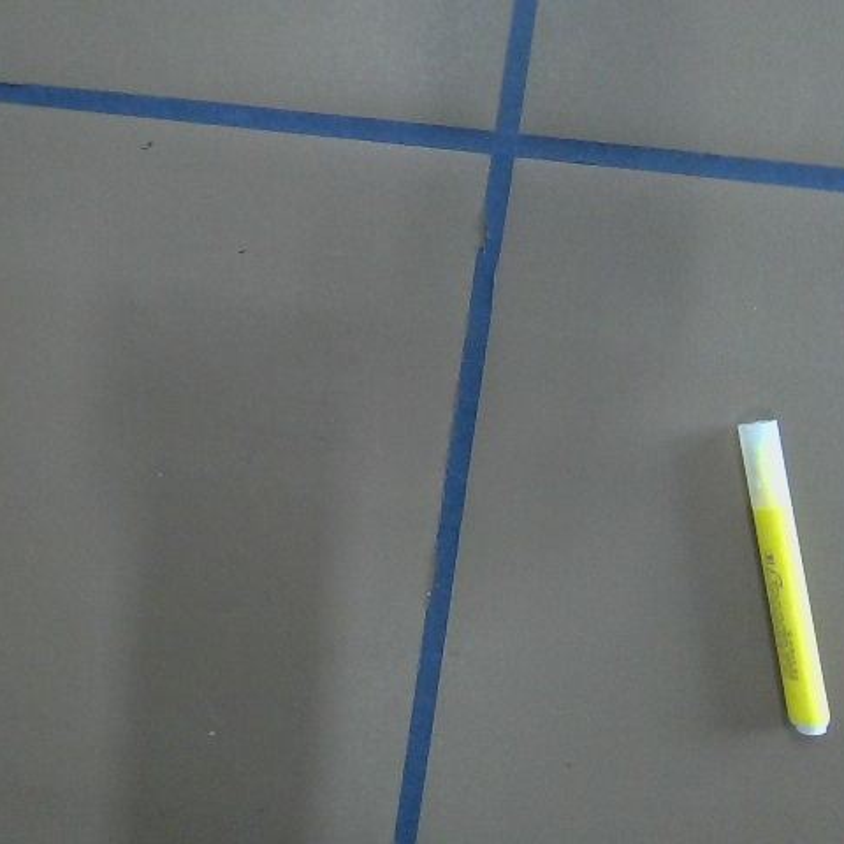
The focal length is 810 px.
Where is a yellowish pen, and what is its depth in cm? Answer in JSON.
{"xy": [802, 676], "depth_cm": 34.4}
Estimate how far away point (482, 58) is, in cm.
35.6
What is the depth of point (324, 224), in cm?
36.3
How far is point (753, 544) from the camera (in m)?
0.351
